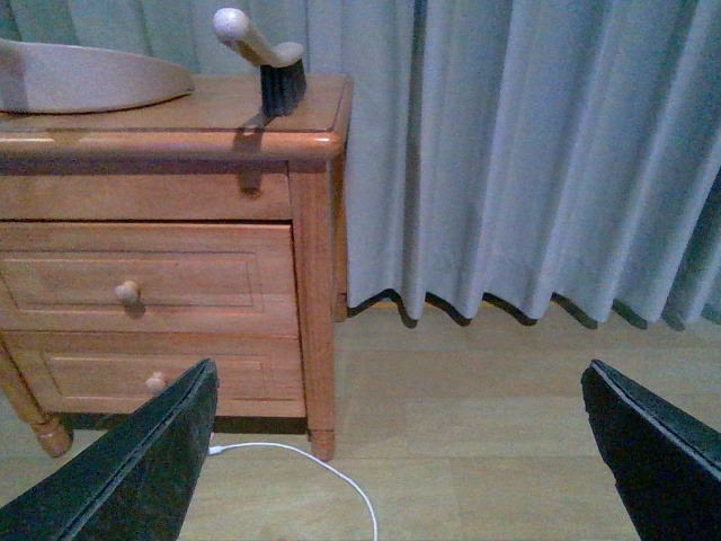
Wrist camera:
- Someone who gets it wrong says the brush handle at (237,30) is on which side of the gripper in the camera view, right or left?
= right
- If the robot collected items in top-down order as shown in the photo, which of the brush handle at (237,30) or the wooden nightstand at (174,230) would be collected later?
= the wooden nightstand
